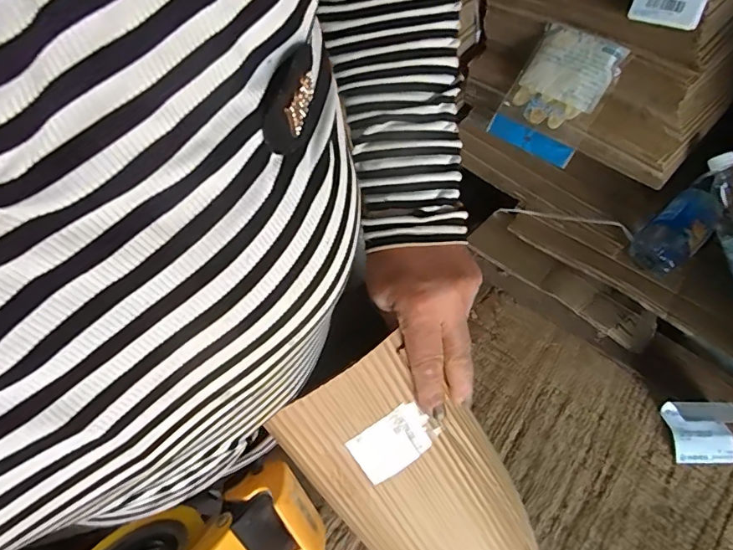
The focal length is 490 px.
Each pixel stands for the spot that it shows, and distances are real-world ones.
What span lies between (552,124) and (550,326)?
0.293 m

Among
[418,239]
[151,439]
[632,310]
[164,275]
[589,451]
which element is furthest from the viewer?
[632,310]

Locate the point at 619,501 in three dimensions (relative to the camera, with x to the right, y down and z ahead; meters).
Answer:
(0.302, 0.271, 0.572)

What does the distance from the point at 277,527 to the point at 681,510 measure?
51.1 centimetres

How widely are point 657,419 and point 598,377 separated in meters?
0.086

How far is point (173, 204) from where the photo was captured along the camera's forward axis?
6.27 inches

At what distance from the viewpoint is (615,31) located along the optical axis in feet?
2.113

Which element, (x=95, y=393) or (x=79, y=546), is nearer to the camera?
(x=95, y=393)

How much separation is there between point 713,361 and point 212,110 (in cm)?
76.7

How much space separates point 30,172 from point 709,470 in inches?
29.07

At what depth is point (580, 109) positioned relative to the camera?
0.671 m

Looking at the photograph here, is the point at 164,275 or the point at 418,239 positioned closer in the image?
the point at 164,275

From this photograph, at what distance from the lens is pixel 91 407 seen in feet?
0.552

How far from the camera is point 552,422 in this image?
62.0cm

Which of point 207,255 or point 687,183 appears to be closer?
point 207,255

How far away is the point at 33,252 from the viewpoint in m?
0.137

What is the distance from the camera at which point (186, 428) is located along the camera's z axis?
213 millimetres

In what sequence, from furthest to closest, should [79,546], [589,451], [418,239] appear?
1. [79,546]
2. [589,451]
3. [418,239]

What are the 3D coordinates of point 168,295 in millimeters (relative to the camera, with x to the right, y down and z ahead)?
(-67, 7, 167)

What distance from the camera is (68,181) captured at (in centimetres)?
13.4

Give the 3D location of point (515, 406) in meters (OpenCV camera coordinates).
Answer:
(0.196, 0.173, 0.633)

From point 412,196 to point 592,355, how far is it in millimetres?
462

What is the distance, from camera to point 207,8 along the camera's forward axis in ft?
0.477
